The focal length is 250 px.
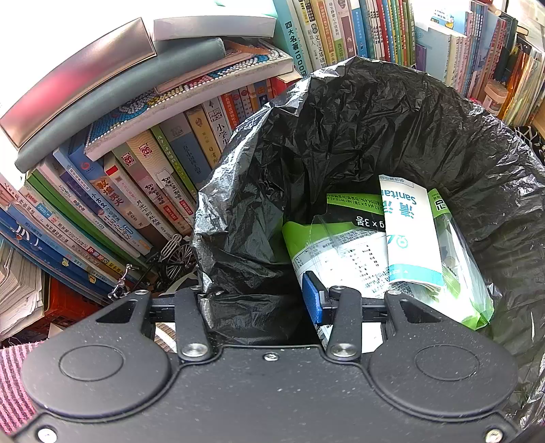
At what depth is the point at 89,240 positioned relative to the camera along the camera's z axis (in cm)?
25.7

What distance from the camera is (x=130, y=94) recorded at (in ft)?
0.59

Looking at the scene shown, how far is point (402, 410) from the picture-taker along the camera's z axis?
36 mm

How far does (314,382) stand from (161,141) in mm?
250

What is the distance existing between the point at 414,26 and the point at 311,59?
0.22 m

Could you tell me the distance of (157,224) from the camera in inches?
11.90

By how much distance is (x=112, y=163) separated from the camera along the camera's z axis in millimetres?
217

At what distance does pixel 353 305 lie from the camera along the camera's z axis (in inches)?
3.24

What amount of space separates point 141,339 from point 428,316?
3.70 inches

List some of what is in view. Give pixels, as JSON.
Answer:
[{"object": "small wire bicycle model", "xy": [177, 256]}, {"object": "black trash bag", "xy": [391, 136]}, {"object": "white-and-teal sanitary wipe packet", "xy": [410, 232]}, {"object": "green-and-white wrapper", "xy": [340, 245]}]

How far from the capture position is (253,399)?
43 mm

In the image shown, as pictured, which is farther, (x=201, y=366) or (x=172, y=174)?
(x=172, y=174)

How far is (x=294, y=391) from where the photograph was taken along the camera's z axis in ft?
0.15

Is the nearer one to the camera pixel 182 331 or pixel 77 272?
pixel 182 331

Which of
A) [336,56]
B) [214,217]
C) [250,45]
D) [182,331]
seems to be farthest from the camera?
[336,56]

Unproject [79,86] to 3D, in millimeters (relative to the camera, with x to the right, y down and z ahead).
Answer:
(-179, -123, 158)

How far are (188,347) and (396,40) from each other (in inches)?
17.54

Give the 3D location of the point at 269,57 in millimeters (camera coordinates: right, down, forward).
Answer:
(-1, -157, 208)
